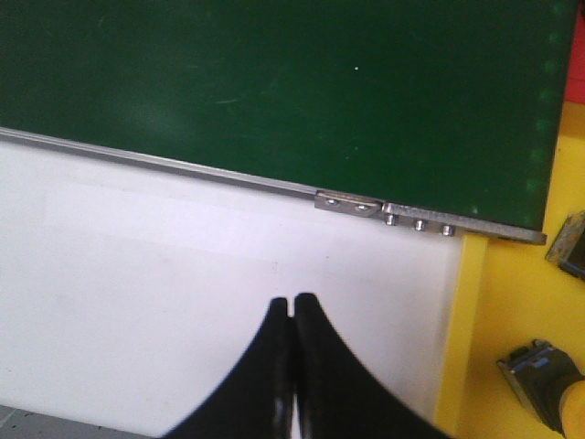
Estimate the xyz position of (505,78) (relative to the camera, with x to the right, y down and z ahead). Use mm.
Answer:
(106, -64, 222)

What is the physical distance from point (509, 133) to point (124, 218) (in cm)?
23.0

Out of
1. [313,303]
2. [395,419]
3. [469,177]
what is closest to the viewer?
[395,419]

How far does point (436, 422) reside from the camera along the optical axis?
25.2 centimetres

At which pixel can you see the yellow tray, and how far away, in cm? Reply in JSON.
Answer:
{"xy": [521, 320], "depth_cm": 27.9}

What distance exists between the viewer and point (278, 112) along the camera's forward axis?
0.224 m

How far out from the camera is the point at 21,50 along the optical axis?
9.08 inches

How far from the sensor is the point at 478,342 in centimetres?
27.9

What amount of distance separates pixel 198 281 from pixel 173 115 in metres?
0.113

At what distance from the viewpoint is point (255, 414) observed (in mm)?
66

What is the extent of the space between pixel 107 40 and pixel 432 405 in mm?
275

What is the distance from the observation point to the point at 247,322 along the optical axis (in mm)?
287

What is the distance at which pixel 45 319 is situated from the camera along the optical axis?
0.291 meters

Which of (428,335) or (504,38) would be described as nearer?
(504,38)

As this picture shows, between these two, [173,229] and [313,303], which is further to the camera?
[173,229]

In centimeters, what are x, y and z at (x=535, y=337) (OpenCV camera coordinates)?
(15.0, 7.9, 27.7)

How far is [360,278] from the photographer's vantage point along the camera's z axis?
286 mm

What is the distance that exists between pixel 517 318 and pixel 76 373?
27.8 cm
